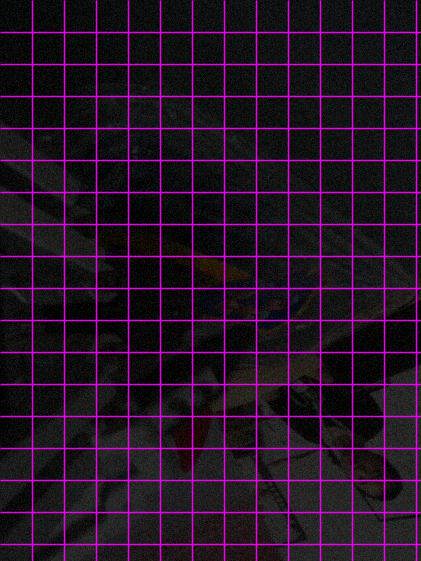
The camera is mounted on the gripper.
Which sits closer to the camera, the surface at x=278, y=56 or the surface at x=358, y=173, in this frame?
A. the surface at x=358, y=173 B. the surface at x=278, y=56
B. the surface at x=278, y=56
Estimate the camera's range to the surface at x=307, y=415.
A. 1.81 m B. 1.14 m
A. 1.81 m
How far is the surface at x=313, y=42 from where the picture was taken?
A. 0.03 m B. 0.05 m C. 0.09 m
C. 0.09 m
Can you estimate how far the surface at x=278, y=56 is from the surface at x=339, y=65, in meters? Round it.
0.02 m
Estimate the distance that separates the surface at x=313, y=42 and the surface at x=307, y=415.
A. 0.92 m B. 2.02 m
B. 2.02 m
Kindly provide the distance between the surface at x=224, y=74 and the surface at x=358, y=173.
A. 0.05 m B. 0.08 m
B. 0.08 m
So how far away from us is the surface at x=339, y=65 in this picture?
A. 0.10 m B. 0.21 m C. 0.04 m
A. 0.10 m
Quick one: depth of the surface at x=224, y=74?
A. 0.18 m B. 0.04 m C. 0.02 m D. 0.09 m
D. 0.09 m
